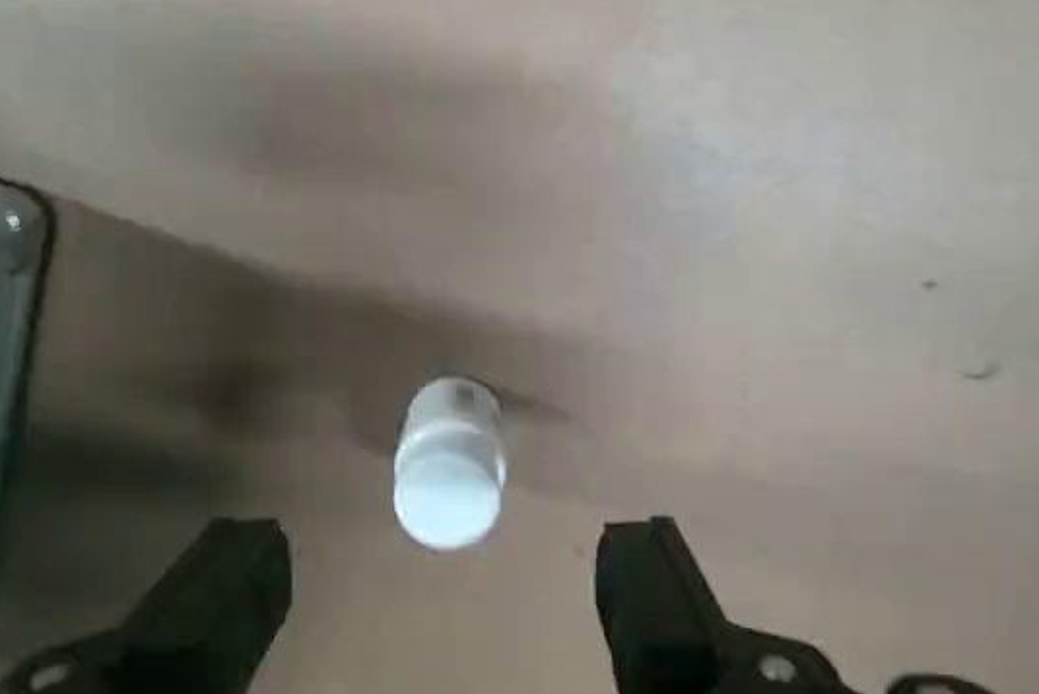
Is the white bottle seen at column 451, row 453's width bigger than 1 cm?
yes
